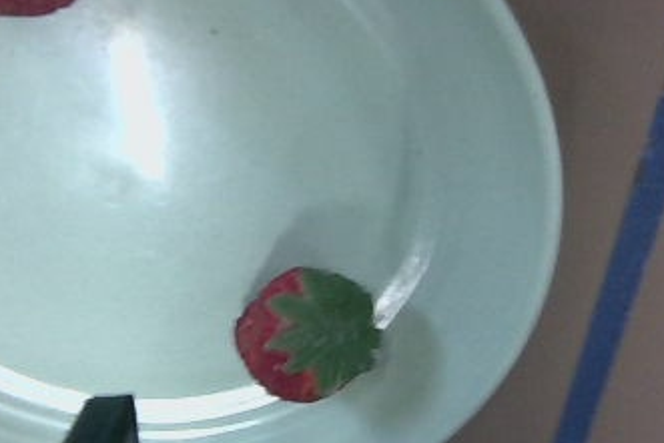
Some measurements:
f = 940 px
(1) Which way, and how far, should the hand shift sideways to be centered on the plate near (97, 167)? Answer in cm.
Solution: left 7.1cm
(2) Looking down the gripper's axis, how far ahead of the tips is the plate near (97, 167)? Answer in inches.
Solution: 2.4in
